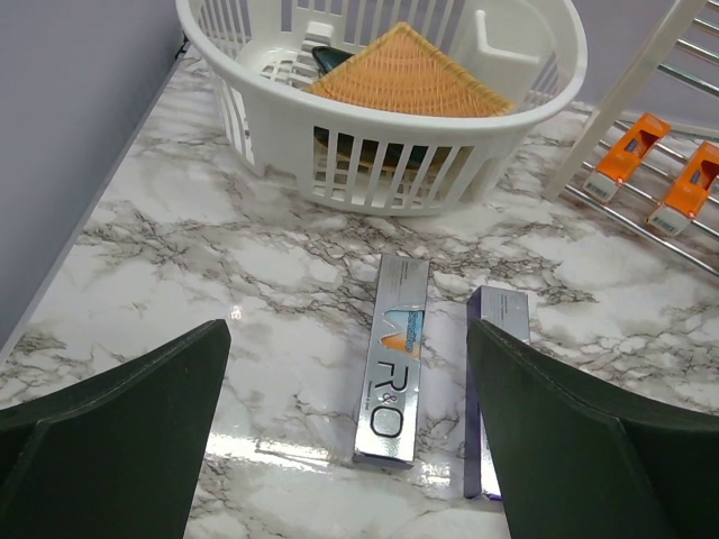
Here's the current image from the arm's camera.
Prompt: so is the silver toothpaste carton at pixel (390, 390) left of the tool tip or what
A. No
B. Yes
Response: A

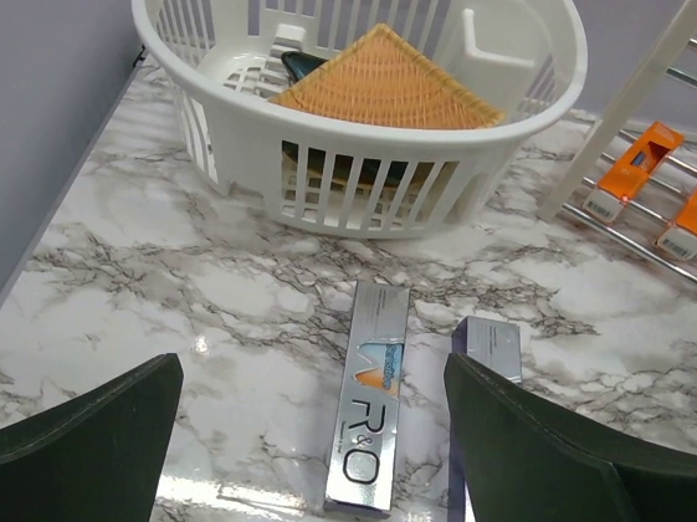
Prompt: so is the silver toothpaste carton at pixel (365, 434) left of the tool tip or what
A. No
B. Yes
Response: A

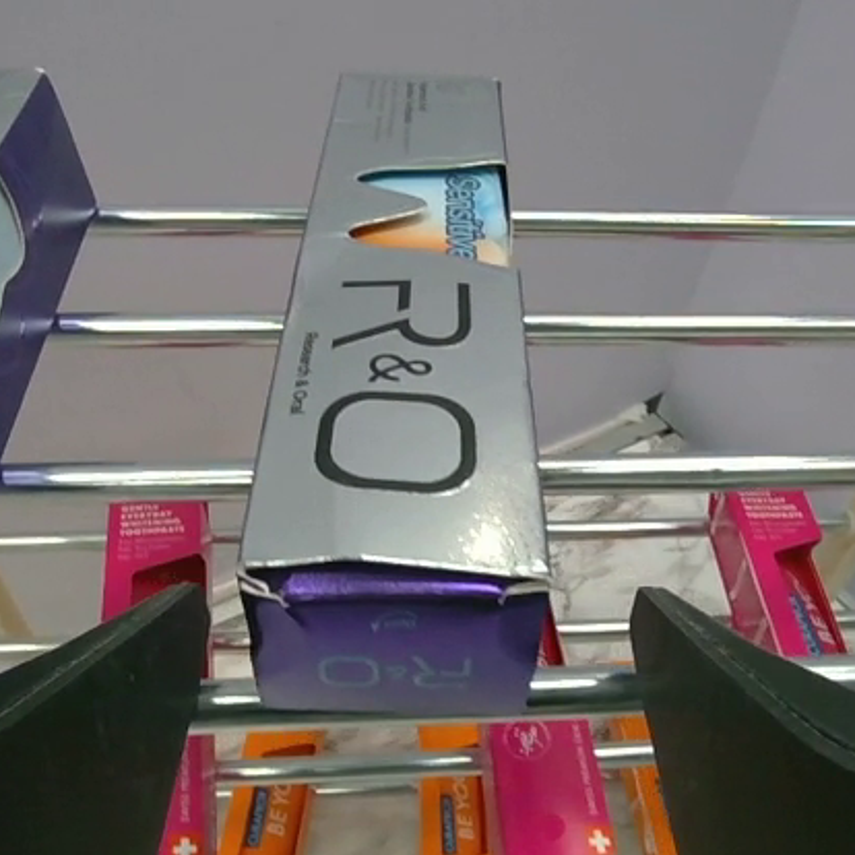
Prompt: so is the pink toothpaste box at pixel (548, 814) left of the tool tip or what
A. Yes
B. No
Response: B

